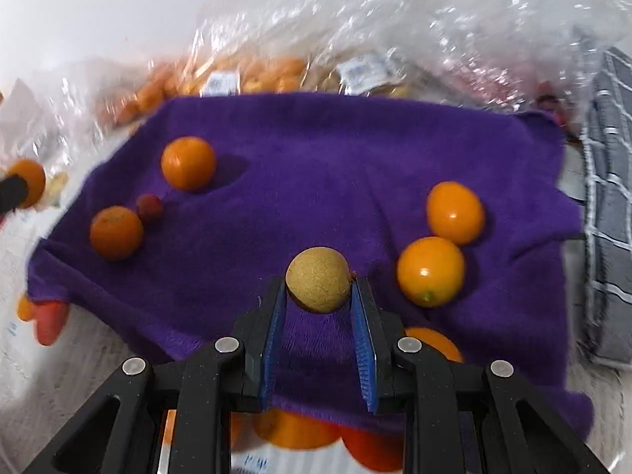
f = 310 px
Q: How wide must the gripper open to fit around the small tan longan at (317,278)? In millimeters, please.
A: Close to 26 mm.
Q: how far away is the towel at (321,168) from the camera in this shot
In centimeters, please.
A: Estimated at 22.5 cm.
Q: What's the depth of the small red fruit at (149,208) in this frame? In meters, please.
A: Around 0.201 m.
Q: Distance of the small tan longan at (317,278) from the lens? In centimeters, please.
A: Around 11.3 cm.
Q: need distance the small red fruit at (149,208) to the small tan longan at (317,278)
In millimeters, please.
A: About 154 mm apart.
